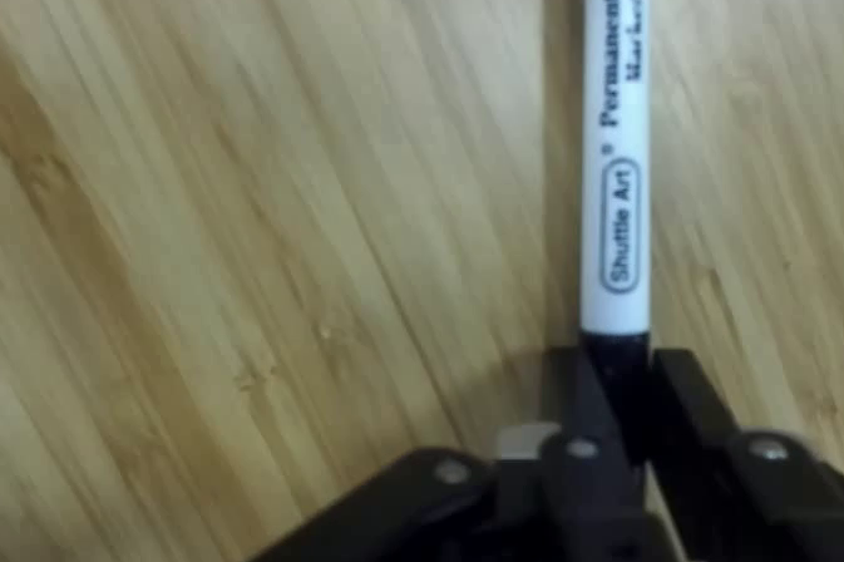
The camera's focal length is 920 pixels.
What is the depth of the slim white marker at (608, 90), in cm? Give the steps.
Real size ≈ 1.1 cm
Opposite edges: (583, 90), (648, 90)
Size in the image = 648 - 583 = 65 px
Depth = focal length × real size / size in the image = 920 × 1.1 / 65 = 15.6 cm
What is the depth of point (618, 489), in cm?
11.8
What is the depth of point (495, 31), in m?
0.16
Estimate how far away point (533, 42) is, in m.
0.17
